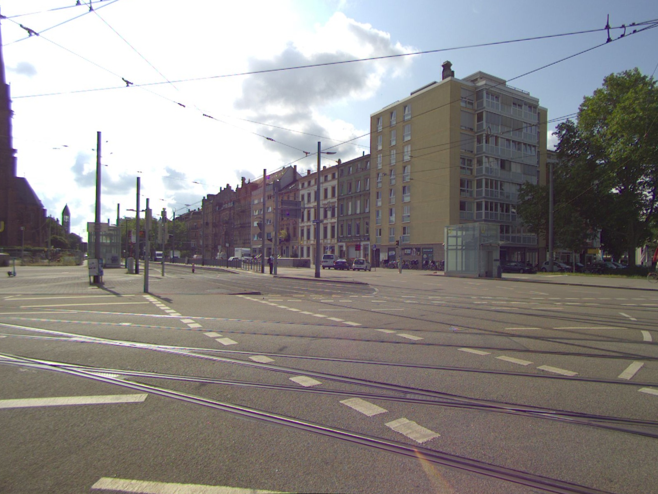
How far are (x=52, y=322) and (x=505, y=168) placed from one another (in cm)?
5569

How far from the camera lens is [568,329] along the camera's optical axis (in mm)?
9106

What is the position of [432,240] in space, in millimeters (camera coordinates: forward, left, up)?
(53000, -13348, 761)

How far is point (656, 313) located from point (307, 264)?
51.1 m

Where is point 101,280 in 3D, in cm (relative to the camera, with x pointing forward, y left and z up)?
(2127, 1230, -176)

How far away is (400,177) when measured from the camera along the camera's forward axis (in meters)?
58.4

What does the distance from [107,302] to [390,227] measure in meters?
50.8

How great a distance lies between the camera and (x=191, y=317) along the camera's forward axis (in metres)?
9.44

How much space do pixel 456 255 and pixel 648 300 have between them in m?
19.4

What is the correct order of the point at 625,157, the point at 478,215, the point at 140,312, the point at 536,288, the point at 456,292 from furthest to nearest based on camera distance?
the point at 478,215, the point at 625,157, the point at 536,288, the point at 456,292, the point at 140,312

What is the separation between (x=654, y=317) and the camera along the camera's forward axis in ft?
37.0

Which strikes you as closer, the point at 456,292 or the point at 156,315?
the point at 156,315

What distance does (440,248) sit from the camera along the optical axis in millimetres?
52043

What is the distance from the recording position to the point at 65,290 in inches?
578

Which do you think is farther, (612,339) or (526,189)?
(526,189)

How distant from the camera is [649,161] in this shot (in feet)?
126

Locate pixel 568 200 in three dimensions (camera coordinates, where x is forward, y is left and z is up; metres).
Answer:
(51.53, -29.49, 5.55)

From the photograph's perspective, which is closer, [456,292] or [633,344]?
[633,344]

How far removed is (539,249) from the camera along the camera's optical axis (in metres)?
60.8

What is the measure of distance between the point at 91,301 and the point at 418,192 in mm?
48206

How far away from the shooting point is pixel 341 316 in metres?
10.4

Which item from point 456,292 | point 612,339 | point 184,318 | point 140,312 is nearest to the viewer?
point 612,339

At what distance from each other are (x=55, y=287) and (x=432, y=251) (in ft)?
145
